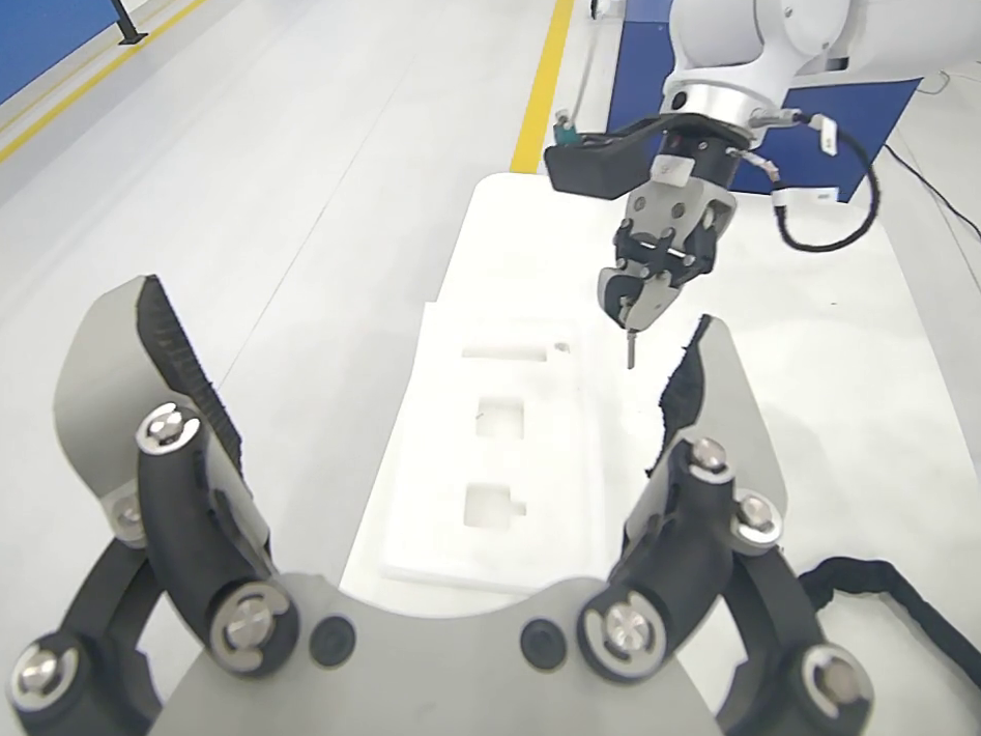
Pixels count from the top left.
real length of the white moulded foam tray?

28.9 centimetres.

Tell me the width of the white moulded foam tray in the real world.

20.0 centimetres.

What's the range from the camera to the white moulded foam tray?

48.4 centimetres.

